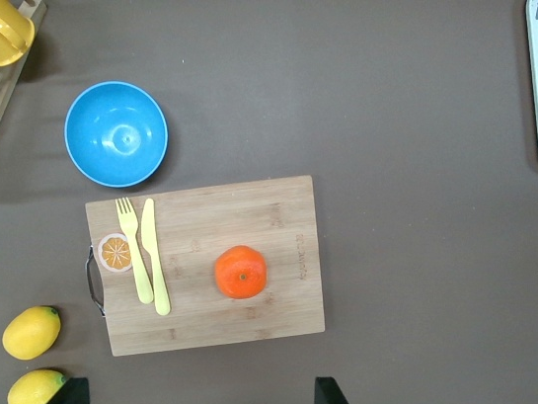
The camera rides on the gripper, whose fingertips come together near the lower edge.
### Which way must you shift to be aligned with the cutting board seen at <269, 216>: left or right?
Right

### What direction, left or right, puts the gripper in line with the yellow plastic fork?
Left

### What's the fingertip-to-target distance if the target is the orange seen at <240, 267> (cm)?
34.2 cm

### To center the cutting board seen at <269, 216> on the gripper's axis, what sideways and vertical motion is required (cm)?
7.0 cm right; 6.3 cm up

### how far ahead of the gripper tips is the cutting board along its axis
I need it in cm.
39.6 cm

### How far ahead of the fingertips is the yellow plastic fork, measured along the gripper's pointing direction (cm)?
38.8 cm

